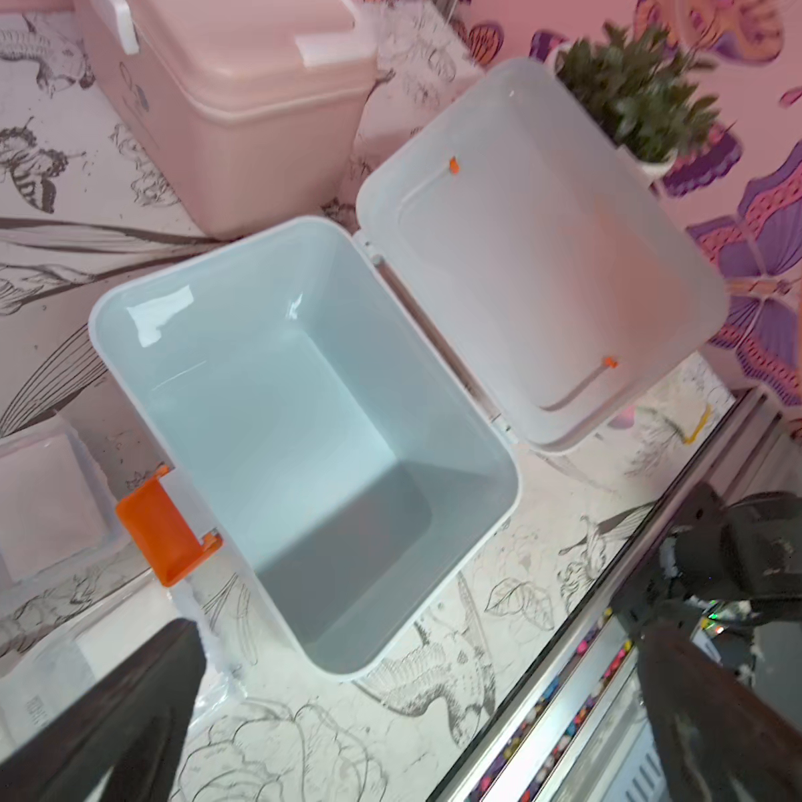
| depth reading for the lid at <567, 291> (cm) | 31.5 |
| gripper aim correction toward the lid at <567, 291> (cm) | 10.1 right and 0.6 up |
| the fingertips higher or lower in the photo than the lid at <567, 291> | lower |
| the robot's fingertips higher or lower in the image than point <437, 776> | higher |
